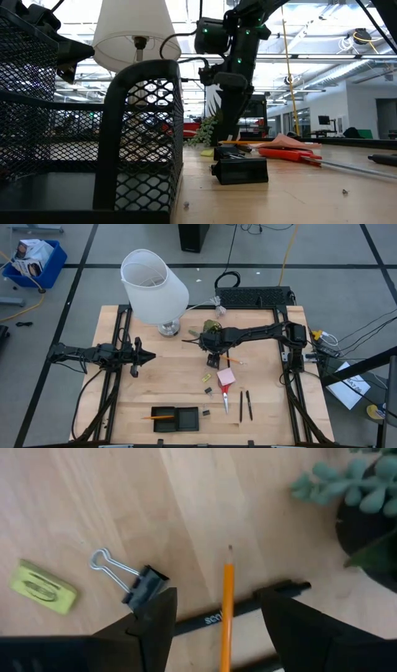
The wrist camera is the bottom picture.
The along-axis distance from the fingertips to the thin orange wooden pencil at column 227, row 611 works out to 26 millimeters.
To face the slim black pen at column 248, row 606 head-on, the arm should shift in its camera frame down.
To aim the arm at the small potted succulent at column 372, row 504, jog it 70 millimeters right and 48 millimeters up.
To aim the arm at the thin orange wooden pencil at column 227, row 611, jog it 9 millimeters right and 28 millimeters down.
Relative to my fingers, the slim black pen at column 248, row 606 is on my right.
In the pointing direction, the distance still to close between the jaws and the slim black pen at column 248, row 606 is 34 millimeters.
